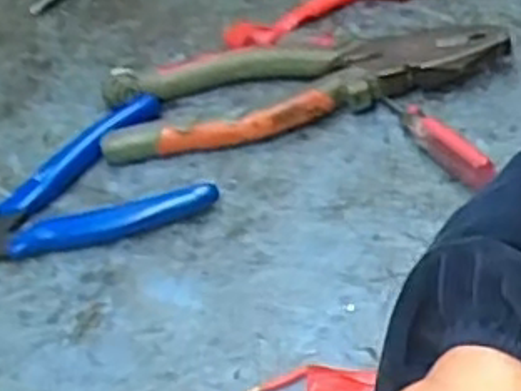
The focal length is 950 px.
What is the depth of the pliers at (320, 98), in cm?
45.6
